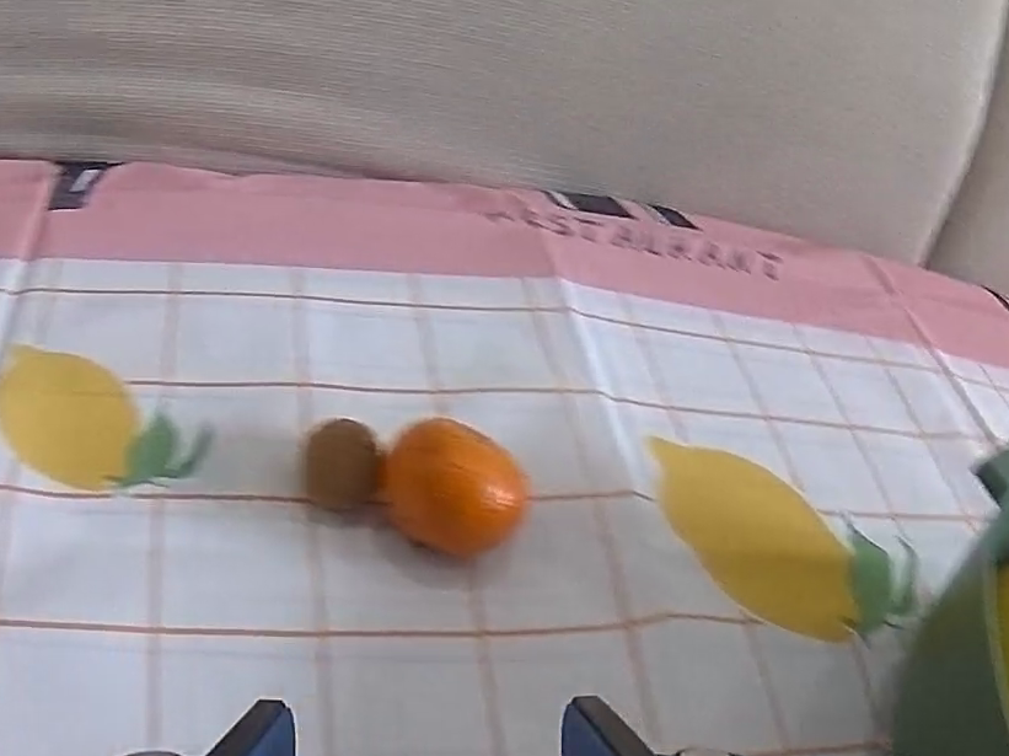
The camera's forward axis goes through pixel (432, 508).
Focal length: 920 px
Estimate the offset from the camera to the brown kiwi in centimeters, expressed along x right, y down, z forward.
(-2.7, -1.2, 28.9)

